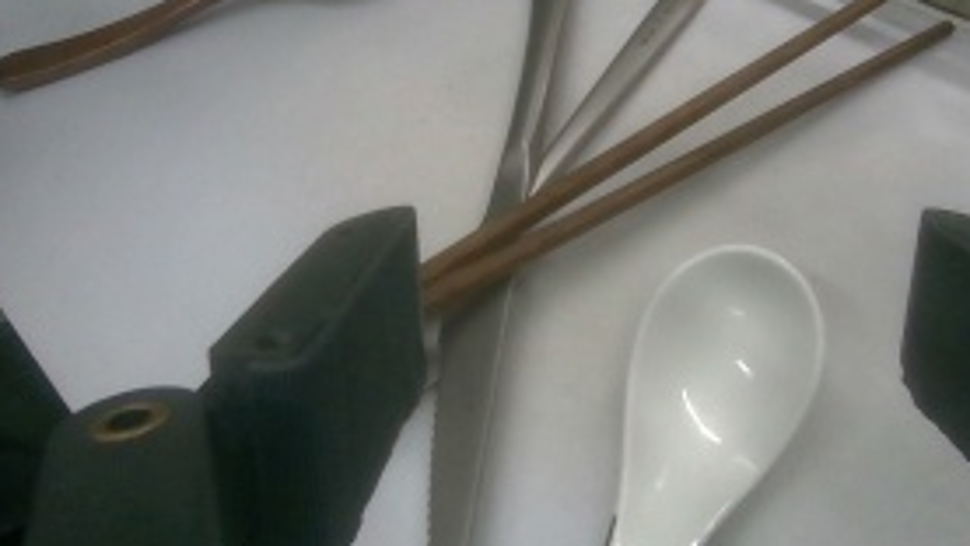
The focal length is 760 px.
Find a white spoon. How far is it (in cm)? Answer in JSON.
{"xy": [712, 397], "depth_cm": 17.2}
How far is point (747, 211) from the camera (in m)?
0.210
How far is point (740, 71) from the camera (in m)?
0.231
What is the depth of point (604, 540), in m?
0.170
